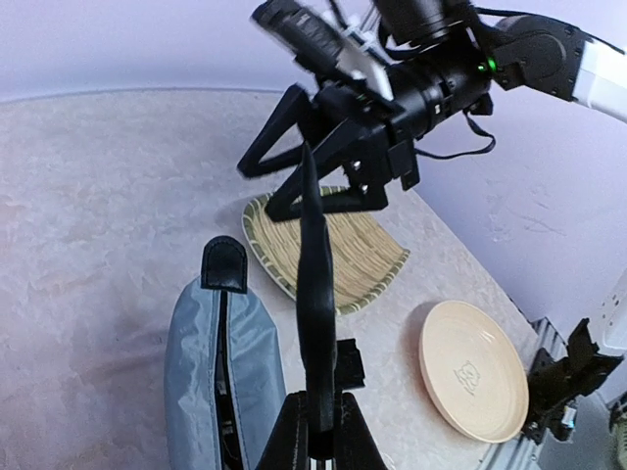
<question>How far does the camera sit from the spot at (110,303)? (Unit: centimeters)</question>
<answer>26.0</answer>
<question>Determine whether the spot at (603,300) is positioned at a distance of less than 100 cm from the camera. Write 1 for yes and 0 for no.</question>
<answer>1</answer>
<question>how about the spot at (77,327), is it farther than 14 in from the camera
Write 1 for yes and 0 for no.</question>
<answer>0</answer>
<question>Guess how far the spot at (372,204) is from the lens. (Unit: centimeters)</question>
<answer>22.5</answer>
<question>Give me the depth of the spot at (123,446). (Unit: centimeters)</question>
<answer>19.1</answer>
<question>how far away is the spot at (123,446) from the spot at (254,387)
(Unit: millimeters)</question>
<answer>119</answer>
